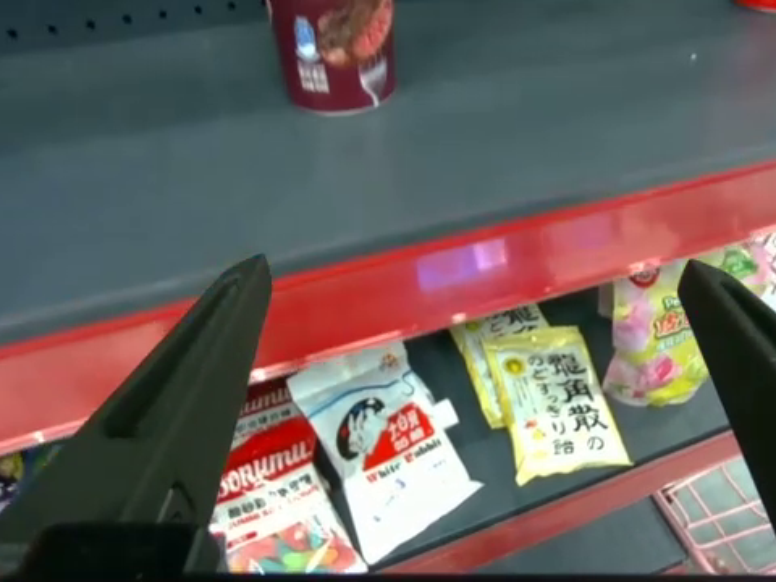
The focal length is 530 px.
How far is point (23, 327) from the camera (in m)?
0.20
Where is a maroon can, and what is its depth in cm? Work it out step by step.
Position in the image: (333, 33)
Endpoints: (278, 56), (392, 56)
Span in the image = 392 − 278 = 114 px
Real span ≈ 6.3 cm
Depth = focal length × real span / span in the image = 530 × 6.3 / 114 = 29.3 cm
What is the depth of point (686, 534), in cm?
90.0
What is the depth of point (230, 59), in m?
0.36
